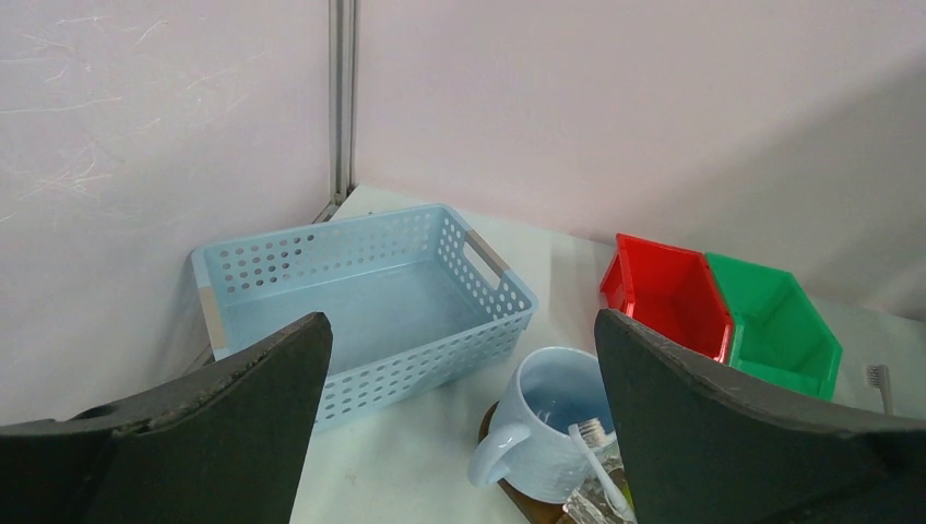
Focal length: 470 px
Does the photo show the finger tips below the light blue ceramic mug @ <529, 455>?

No.

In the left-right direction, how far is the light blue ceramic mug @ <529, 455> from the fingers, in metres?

Right 0.049 m.

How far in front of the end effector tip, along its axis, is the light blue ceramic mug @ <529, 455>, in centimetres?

3.5 cm.

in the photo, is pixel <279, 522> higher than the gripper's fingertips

No.

